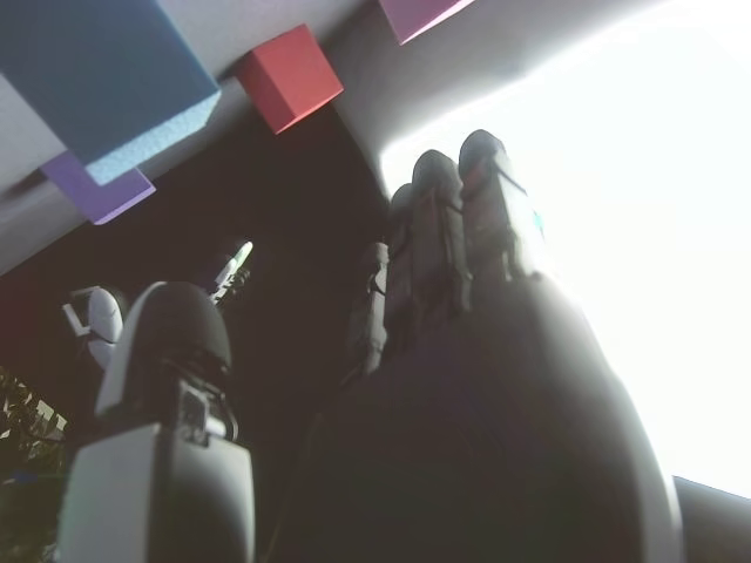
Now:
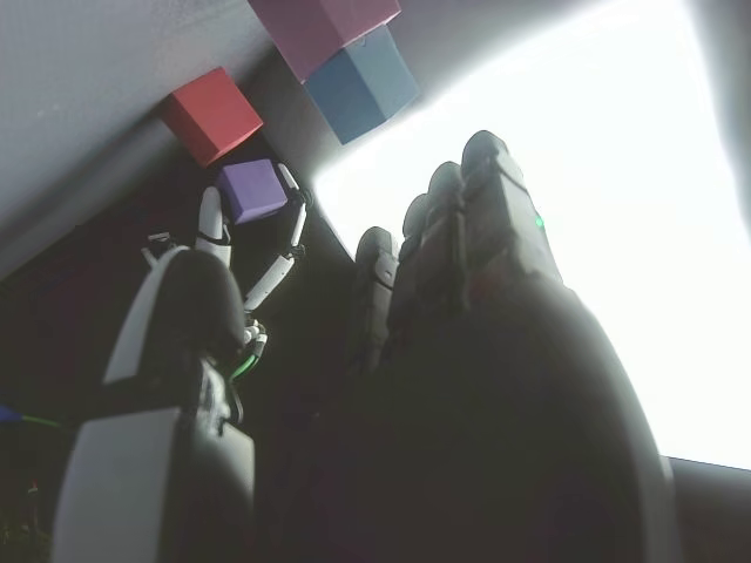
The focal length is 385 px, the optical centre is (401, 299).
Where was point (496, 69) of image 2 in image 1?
[613, 42]
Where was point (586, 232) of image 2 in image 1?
[688, 240]
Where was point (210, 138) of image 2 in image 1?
[287, 102]
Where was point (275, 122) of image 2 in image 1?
[348, 90]
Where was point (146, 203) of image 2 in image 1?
[212, 166]
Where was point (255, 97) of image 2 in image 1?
[330, 62]
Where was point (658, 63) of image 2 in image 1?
out of view
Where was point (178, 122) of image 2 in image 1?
[255, 83]
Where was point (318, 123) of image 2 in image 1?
[398, 92]
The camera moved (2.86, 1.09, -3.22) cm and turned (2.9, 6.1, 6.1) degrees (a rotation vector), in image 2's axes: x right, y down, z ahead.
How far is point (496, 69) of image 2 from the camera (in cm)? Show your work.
In image 1: (613, 42)
Lens distortion: small
With the camera's turn undone = (613, 42) rotated by (-2.9, -6.1, -6.1) degrees = (532, 63)
Disparity in x = 532 - 496 = 36 px
Pixels from centre = 532 - 401 = 131 px
Depth = (focal length * move right - pixels from centre * move ahead) / disparity = (385 * 2.86 - 131 * (-3.22)) / 36 = (1101.1 - (-421.82)) / 36 = 1522.92 / 36 = 42.3 cm
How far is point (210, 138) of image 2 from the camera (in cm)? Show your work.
In image 1: (287, 102)
Lens distortion: small
With the camera's turn undone = (287, 102) rotated by (-2.9, -6.1, -6.1) degrees = (224, 134)
Disparity in x = 224 - 210 = 14 px
Pixels from centre = 224 - 401 = -177 px
Depth = (focal length * move right - pixels from centre * move ahead) / disparity = (385 * 2.86 - (-177) * (-3.22)) / 14 = (1101.1 - 569.94) / 14 = 531.16 / 14 = 37.9 cm
